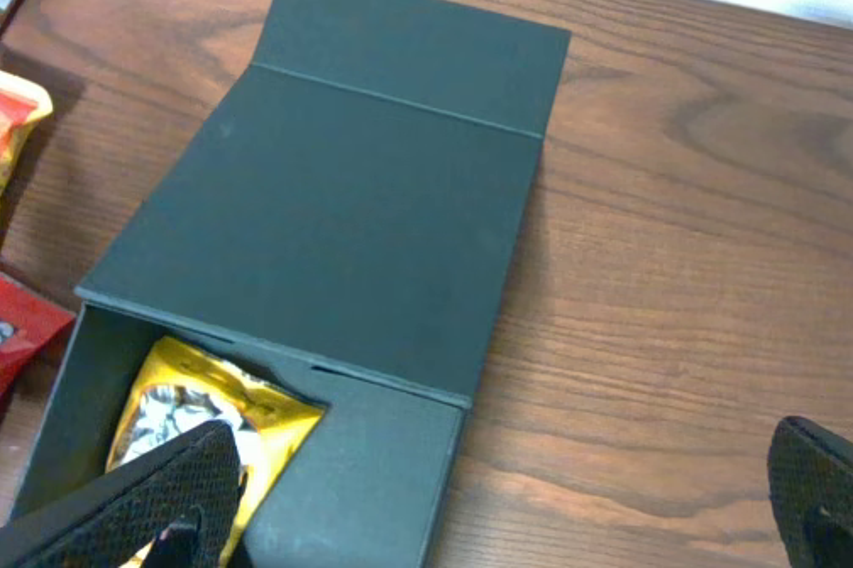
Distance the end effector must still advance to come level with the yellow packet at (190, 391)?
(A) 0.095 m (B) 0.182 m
B
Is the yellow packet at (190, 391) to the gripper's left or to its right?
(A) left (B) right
A
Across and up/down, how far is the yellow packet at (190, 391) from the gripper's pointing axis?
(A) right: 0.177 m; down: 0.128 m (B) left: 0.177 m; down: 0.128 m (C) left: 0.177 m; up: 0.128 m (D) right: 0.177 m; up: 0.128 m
B
